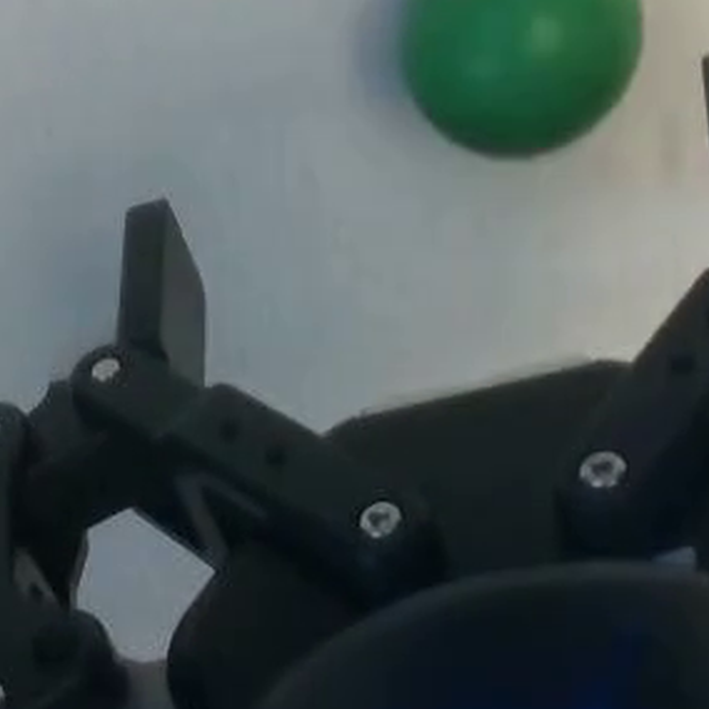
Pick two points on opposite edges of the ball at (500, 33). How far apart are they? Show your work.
Real size ≈ 4.3 cm
Edge pixels: (398, 33), (640, 33)
Size in the image = 640 − 398 = 242 px
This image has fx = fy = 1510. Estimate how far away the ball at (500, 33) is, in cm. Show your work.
Depth = focal length × real size / size in the image = 1510 × 4.3 / 242 = 26.8 cm
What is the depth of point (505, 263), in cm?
33.6
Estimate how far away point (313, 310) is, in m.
0.347
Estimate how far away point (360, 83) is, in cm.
31.3
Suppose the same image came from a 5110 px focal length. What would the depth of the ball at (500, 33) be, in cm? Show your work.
Depth = focal length × real size / size in the image = 5110 × 4.3 / 242 = 90.8 cm
